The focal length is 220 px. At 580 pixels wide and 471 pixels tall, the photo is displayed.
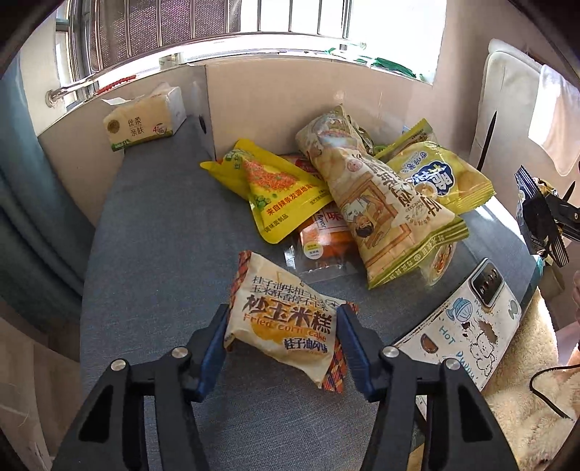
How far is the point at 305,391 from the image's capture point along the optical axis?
0.104m

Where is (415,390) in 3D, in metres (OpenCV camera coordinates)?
(0.042, 0.045, 0.053)

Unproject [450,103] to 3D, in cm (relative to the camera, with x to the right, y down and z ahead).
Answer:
(64.8, -58.2, 54.6)

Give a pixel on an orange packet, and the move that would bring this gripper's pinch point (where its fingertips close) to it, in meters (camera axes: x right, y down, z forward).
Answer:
(322, 236), offset (0.026, -0.046, 0.027)

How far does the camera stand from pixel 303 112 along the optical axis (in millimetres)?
221

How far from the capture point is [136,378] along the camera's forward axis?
0.059 meters

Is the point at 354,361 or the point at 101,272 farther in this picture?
the point at 101,272

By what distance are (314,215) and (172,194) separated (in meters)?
0.145

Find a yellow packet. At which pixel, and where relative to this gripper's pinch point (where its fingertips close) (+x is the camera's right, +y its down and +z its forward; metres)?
[275, 191], offset (-0.008, -0.079, 0.033)

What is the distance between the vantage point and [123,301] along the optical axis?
0.129 metres

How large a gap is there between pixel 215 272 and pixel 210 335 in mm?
68

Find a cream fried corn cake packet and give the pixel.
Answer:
[283, 300]

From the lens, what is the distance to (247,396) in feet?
0.332

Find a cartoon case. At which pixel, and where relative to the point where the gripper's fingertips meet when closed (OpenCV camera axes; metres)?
[467,319], offset (0.134, 0.015, -0.013)

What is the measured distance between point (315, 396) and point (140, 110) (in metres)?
0.421

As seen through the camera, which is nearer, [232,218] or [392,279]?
[392,279]

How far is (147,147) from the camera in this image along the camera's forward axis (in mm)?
284

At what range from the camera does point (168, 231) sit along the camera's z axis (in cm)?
17.2

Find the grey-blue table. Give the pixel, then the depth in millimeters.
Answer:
(152, 236), 168 millimeters

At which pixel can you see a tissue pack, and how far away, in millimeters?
(144, 120), 264 millimeters

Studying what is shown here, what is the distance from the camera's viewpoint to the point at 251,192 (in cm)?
16.6

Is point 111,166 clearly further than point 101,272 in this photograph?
Yes

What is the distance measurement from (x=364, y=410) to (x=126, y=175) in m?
0.350
